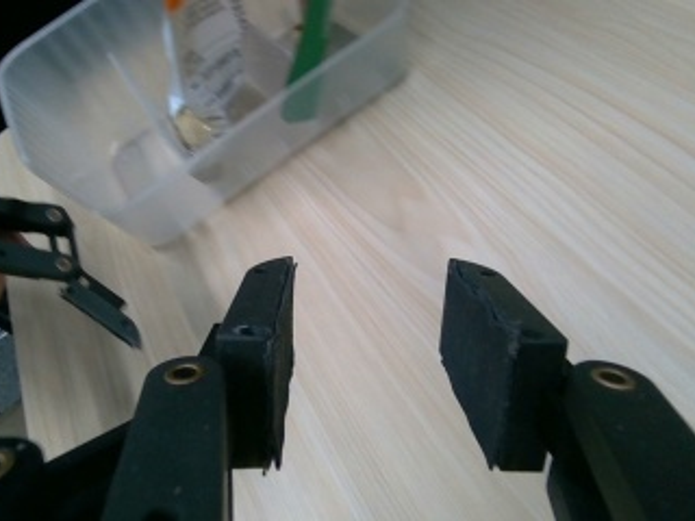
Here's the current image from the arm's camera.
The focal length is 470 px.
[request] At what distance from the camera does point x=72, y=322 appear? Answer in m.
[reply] 0.289 m
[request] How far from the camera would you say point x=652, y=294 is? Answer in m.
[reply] 0.210 m
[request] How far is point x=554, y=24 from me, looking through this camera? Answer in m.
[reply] 0.310 m
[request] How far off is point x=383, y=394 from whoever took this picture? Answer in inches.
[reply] 8.6 in
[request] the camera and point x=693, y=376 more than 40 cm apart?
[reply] No
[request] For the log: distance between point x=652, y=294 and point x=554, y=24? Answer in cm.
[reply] 19.5 cm
